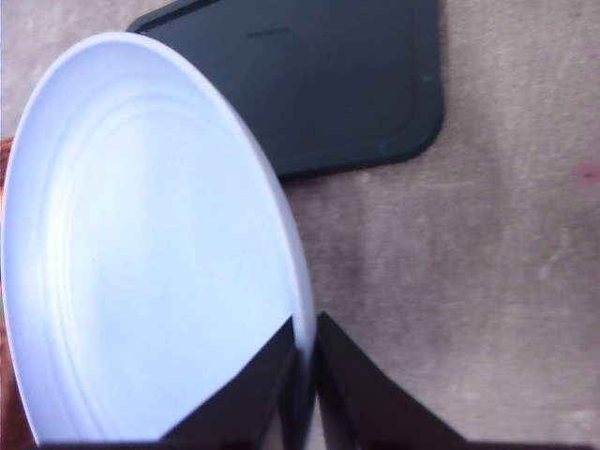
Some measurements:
How much is the distance from the plate seen at [142, 254] to the tray seen at [309, 76]?
[1] 44 mm
[2] 265 mm
[3] 146 mm
[4] 80 mm

3

Tell me how far it is between pixel [210, 434] and pixel [9, 254].
[1] 29 mm
[2] 55 mm
[3] 105 mm
[4] 200 mm

4

Pixel [97, 124]: how much farther than pixel [100, 61]?
[1] 28 mm
[2] 45 mm

1

What is the true 3D distance from pixel [100, 61] to pixel [173, 28]?
[1] 401 mm
[2] 144 mm
[3] 285 mm
[4] 203 mm

4

I'd like to know the distance between pixel [97, 124] and pixel [569, 188].
[1] 204 mm
[2] 42 mm
[3] 449 mm
[4] 93 mm

1

Please tell me the depth of the plate seen at [142, 254] as seen from the camera.
[1] 186 mm
[2] 648 mm
[3] 347 mm

1

Give me the depth of the tray seen at [309, 76].
[1] 422 mm
[2] 259 mm

2

Taking 90 mm as the threshold, is pixel [9, 254] beyond it from the camera?
[1] Yes
[2] No

1

